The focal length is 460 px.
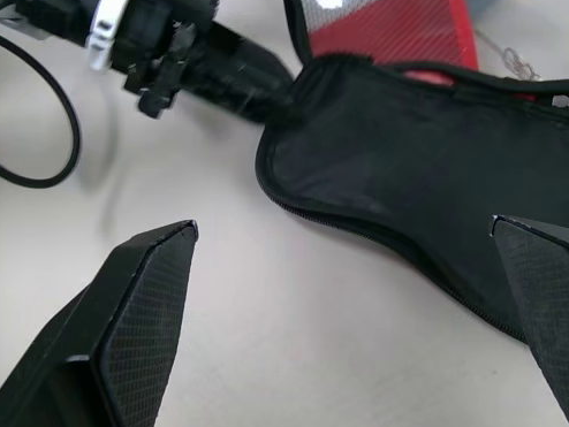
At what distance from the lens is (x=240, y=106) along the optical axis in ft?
0.819

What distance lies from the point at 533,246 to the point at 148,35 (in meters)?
0.194

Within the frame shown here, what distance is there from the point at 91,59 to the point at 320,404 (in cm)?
19.9

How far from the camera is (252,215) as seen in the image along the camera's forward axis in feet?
0.879

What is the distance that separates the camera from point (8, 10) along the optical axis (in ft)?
0.688

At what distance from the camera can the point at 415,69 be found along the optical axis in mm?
286

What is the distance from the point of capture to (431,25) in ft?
0.948

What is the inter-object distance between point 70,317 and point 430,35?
28.7cm

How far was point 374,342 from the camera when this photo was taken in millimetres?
234

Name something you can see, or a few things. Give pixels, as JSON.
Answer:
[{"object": "grey pouch", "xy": [440, 173]}]

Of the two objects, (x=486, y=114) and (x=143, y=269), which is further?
(x=486, y=114)

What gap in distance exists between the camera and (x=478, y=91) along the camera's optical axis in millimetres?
279

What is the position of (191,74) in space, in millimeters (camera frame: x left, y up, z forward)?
(47, 71, 231)

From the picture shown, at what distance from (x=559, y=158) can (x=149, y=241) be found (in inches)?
10.64

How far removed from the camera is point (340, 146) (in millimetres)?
278

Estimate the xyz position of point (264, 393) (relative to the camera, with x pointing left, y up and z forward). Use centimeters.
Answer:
(1.0, -8.7, 22.3)

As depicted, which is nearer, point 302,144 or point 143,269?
point 143,269
